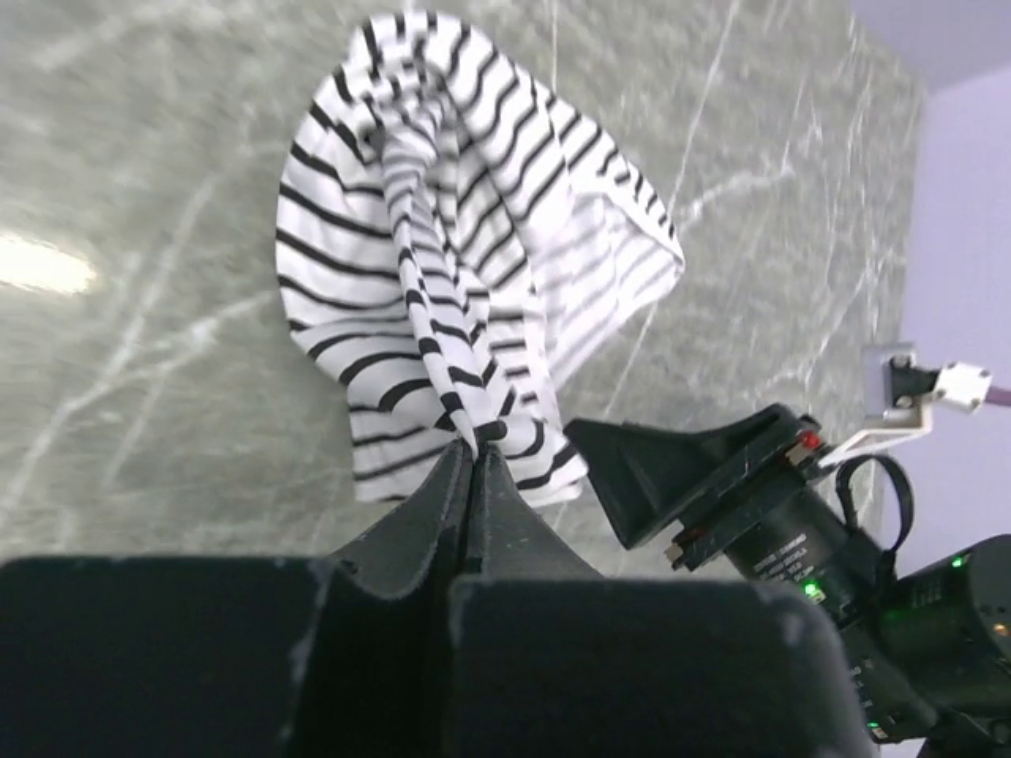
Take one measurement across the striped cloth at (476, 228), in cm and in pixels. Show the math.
True size ≈ 25.8 cm
Endpoints: (355, 486), (543, 86)
Size in the image = √((543 - 355)² + (486 - 86)²) = 442 px
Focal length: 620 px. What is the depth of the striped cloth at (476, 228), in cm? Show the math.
Distance = focal length · true size / size in the image = 620 · 25.8 / 442 = 36.2 cm
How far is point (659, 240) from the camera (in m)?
0.44
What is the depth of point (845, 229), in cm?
63.0
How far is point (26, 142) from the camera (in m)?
0.26
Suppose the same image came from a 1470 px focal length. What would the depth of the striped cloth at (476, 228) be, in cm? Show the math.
Distance = focal length · true size / size in the image = 1470 · 25.8 / 442 = 85.8 cm
